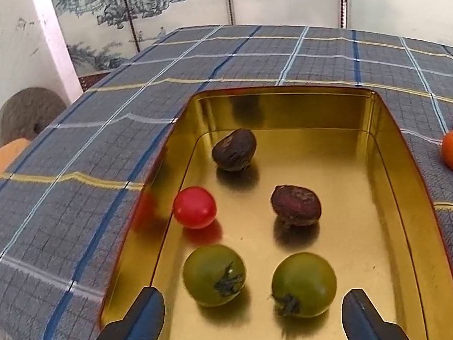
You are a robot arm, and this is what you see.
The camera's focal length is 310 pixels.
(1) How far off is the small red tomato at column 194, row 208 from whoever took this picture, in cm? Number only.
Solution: 20.7
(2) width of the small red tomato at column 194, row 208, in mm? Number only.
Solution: 31
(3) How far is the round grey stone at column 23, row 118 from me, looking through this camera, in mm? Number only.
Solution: 1172
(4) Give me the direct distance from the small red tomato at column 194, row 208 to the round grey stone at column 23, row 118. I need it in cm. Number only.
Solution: 153.3
